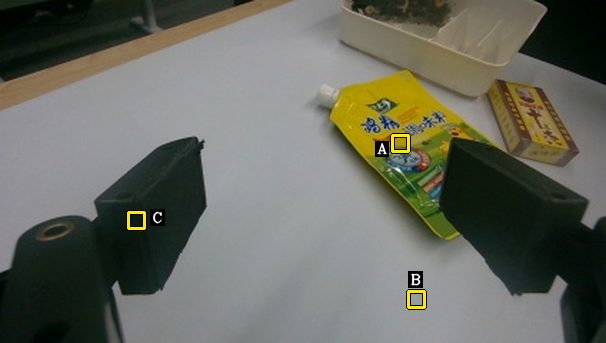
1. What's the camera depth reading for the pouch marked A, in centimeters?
30.2
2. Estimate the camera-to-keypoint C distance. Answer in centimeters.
6.7
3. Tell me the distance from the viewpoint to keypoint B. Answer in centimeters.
20.8
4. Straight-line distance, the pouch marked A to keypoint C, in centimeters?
27.2
